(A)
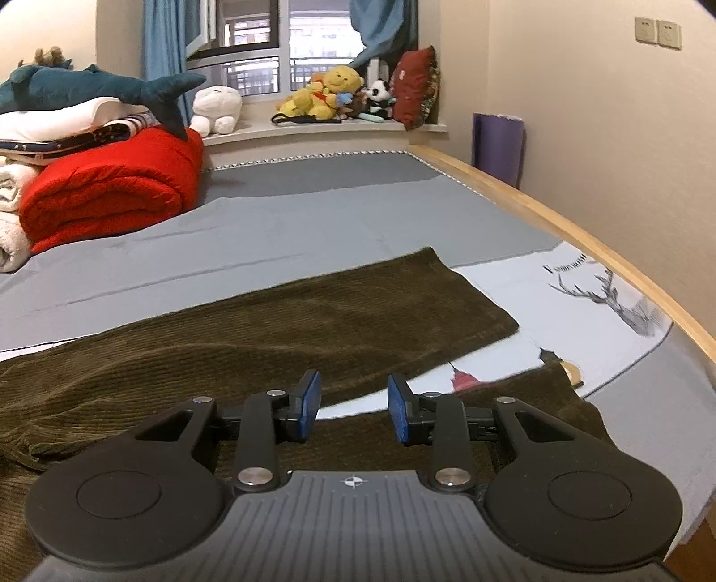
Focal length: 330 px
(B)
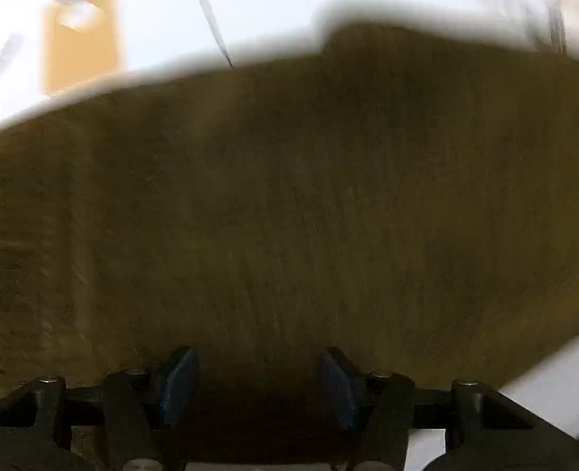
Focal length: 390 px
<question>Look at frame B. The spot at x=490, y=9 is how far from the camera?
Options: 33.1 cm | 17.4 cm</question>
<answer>33.1 cm</answer>
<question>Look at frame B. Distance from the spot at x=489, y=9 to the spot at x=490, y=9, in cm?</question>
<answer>0.1 cm.</answer>
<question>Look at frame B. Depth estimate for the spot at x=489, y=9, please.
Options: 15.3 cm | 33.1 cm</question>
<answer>33.1 cm</answer>
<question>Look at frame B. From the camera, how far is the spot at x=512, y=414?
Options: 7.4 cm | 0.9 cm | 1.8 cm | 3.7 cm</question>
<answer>7.4 cm</answer>
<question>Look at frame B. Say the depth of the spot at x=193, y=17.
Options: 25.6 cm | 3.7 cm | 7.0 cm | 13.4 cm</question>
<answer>25.6 cm</answer>
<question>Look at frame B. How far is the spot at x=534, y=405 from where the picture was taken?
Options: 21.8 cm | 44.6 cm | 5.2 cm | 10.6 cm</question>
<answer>21.8 cm</answer>
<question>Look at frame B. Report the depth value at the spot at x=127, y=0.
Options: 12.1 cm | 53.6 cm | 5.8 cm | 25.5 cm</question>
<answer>25.5 cm</answer>
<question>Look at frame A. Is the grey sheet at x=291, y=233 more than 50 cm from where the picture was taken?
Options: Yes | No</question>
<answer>Yes</answer>
